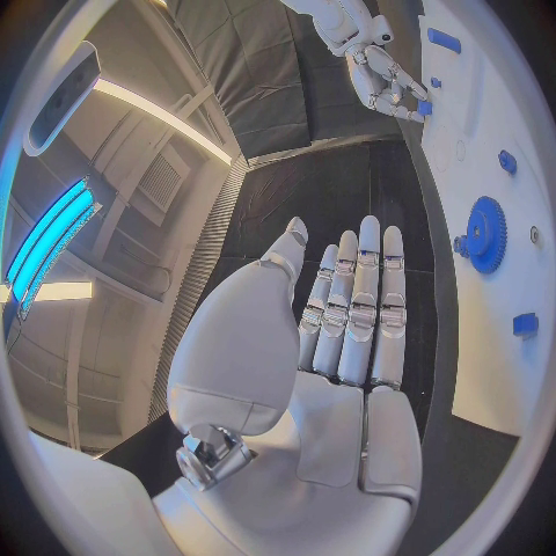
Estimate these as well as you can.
Depth of the point at (350, 176) from the viewer (inches)? Round it. Answer: 35 inches
Which one is more in the foreground, the point at (301, 127) or the point at (172, 317)? Answer: The point at (301, 127)
Tell me how far into the scene the point at (197, 210) sits, measured from the camera. Answer in inches. Round it. Answer: 69 inches
Let me know the depth of the point at (399, 181). Answer in inches. Round it. Answer: 28 inches
how about the point at (379, 124), is it farther than 70 inches from the camera
True or false? Answer: False
The point at (399, 181) and the point at (301, 127): distance (inches)? Round it. Answer: 31 inches
